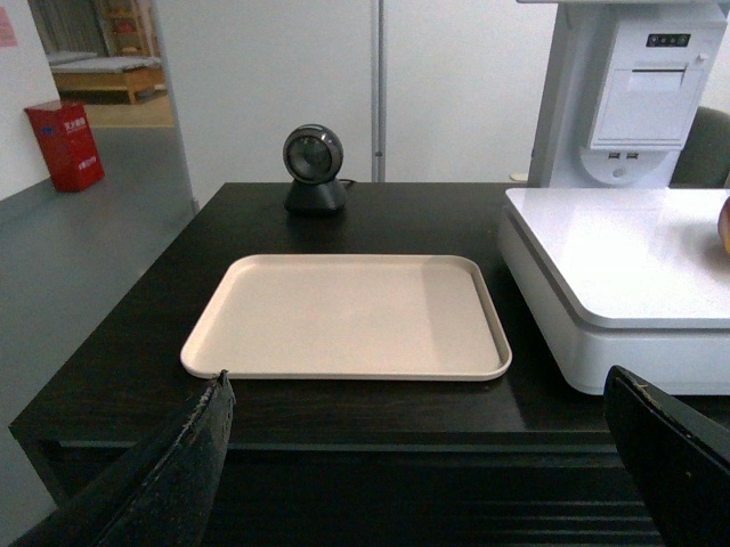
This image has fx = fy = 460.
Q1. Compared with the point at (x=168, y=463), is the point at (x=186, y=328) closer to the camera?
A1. nope

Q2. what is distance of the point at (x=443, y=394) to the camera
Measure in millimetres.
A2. approx. 396 millimeters

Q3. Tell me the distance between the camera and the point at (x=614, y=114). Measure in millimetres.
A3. approx. 567 millimeters

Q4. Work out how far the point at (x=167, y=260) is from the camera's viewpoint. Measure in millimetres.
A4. approx. 609 millimeters

